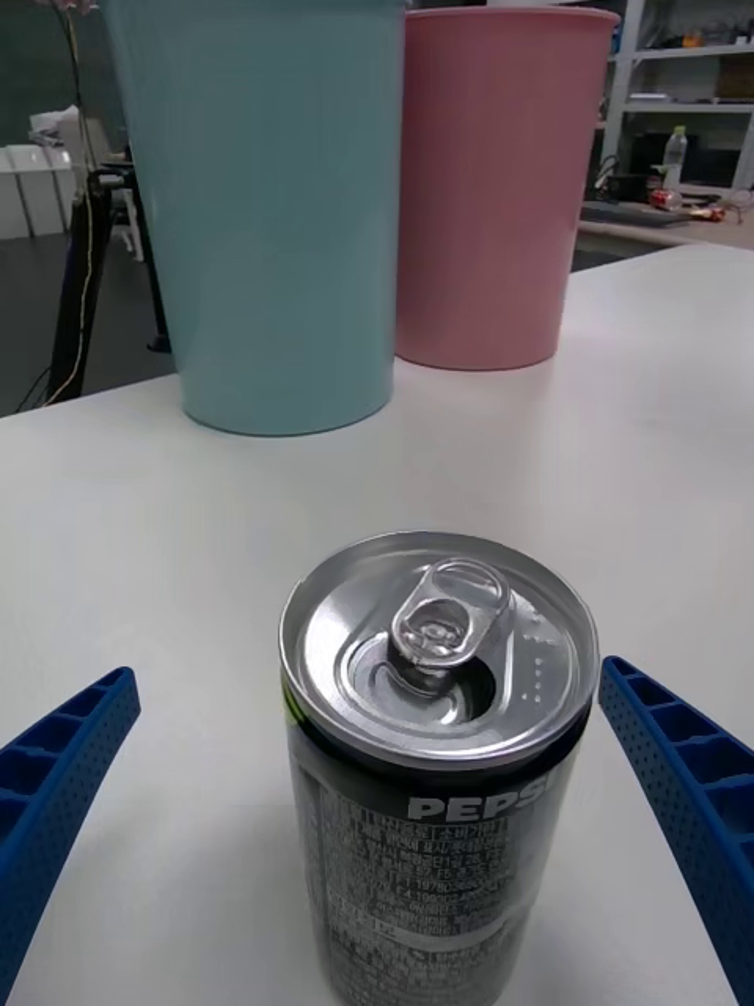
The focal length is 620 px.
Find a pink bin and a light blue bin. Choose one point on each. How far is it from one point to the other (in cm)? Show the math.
Pink bin: pixel (498, 137), depth ~ 38.5 cm
Light blue bin: pixel (267, 173), depth ~ 30.1 cm
Difference across the image ~ 14.8 cm
Depth difference = 38.5 - 30.1 = 8.4 cm
Total distance = sqrt(difference across the image**2 + depth difference**2) = sqrt(14.8**2 + 8.4**2) = 17.0 cm
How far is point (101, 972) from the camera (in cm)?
14.8
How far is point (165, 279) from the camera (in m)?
0.357
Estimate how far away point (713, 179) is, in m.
6.121
